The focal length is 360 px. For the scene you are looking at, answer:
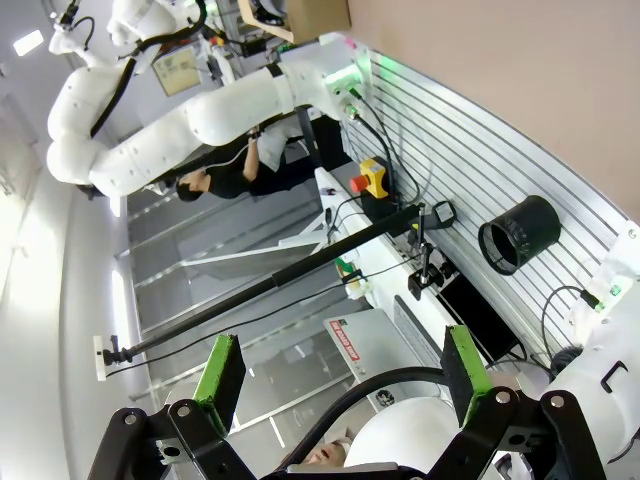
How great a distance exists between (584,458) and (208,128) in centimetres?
75.0

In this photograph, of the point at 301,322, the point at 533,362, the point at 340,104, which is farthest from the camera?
the point at 301,322

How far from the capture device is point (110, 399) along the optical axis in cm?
204.5

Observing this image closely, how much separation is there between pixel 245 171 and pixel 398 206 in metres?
1.793

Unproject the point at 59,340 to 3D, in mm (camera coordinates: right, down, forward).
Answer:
(-1640, 586, 1826)

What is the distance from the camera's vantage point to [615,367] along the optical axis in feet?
0.791

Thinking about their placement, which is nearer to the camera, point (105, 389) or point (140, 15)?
point (140, 15)

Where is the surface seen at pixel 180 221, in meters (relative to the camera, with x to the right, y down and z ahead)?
(-1.480, -0.276, 3.669)

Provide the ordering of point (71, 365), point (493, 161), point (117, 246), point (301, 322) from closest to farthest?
point (493, 161) → point (71, 365) → point (301, 322) → point (117, 246)

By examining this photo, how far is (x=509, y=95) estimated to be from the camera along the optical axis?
26.4cm

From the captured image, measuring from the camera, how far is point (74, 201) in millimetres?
2796

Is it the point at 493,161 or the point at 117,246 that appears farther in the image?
the point at 117,246

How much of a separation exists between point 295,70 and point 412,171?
341 millimetres

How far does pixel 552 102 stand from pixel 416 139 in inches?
19.46

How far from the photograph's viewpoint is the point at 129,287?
2.979 m

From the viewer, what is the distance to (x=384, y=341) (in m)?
1.014

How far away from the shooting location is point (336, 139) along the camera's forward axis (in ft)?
7.643

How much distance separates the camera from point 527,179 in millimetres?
466

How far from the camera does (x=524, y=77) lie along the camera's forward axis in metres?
0.237

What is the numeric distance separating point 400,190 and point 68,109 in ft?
2.647

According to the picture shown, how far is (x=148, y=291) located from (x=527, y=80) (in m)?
3.367

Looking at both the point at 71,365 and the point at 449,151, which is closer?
the point at 449,151

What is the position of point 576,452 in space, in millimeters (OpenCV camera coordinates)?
(63, 51, 63)
